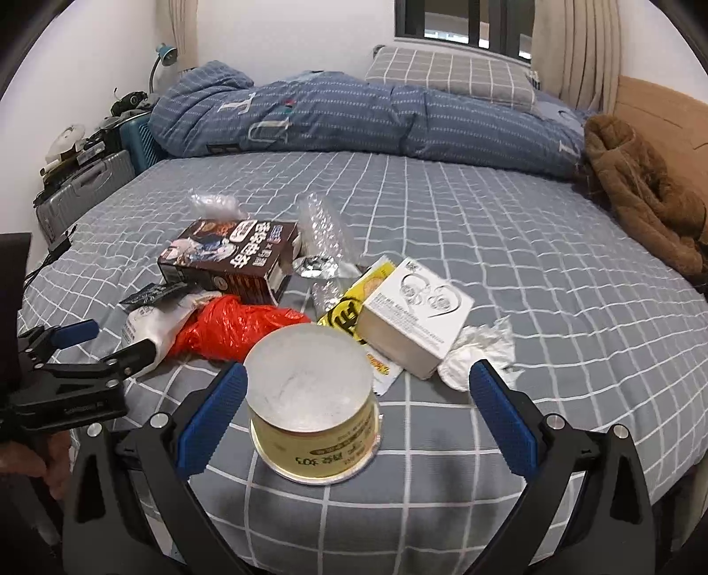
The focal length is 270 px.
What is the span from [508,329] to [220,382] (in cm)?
21.6

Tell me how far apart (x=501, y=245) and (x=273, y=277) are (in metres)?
0.305

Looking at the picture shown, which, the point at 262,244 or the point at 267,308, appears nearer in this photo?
the point at 267,308

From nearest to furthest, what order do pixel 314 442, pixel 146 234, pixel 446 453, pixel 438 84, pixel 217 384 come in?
pixel 217 384 → pixel 314 442 → pixel 446 453 → pixel 146 234 → pixel 438 84

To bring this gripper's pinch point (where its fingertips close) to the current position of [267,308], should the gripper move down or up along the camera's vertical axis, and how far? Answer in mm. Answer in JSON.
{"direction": "up", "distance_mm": 21}

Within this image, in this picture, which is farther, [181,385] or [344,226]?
[344,226]

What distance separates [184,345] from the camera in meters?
0.195

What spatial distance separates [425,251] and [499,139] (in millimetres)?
576

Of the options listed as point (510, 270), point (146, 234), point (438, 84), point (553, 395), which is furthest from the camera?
point (438, 84)

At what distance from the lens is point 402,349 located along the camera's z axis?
19.4cm

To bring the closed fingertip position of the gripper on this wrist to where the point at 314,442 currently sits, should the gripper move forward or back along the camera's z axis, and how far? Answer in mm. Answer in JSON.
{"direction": "back", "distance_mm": 23}

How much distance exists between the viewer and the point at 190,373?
192 mm

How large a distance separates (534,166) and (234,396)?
3.069 ft

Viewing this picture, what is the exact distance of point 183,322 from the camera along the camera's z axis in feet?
0.639

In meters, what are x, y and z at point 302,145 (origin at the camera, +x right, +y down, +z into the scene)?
(-0.174, -0.431, 0.728)

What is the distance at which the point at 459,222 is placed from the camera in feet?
1.312

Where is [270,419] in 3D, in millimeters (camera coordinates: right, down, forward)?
(-39, 57, 104)

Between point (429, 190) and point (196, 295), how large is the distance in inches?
18.11

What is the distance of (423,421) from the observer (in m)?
0.169

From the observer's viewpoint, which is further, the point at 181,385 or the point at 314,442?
the point at 181,385

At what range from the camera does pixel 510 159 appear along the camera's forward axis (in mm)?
660

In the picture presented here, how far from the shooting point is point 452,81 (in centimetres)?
67.0

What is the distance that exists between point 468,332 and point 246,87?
123.8 cm

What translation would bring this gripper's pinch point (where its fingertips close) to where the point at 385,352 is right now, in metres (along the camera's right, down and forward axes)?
(0.018, 0.014, 0.079)

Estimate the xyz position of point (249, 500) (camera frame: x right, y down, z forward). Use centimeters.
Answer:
(-7.0, 13.4, 12.2)

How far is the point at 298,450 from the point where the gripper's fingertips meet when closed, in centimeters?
5.4

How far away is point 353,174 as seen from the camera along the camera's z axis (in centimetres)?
58.2
